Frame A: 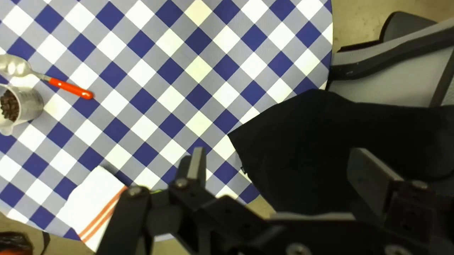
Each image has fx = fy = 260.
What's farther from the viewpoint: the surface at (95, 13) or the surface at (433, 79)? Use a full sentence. In this photo, of the surface at (95, 13) and the surface at (433, 79), the more distant one is the surface at (95, 13).
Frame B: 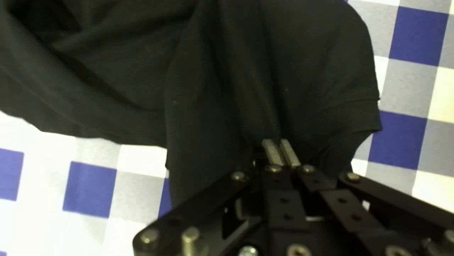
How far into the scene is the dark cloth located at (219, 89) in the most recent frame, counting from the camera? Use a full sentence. Judging by eye, the dark cloth located at (219, 89) in the most recent frame is 18.8 cm from the camera.
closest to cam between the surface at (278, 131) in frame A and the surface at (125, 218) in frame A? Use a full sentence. Of the surface at (278, 131) in frame A and the surface at (125, 218) in frame A, nearest the camera position is the surface at (125, 218) in frame A.
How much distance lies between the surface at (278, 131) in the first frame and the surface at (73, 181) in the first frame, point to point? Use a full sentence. The distance of the surface at (278, 131) in the first frame from the surface at (73, 181) in the first frame is about 45.4 cm.
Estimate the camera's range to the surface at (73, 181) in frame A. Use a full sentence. The distance between the camera and the surface at (73, 181) in frame A comes out to 56.9 cm.
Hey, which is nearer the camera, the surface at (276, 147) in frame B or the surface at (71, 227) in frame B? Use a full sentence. Weighing the surface at (276, 147) in frame B against the surface at (71, 227) in frame B for camera distance, the nearer is the surface at (276, 147) in frame B.
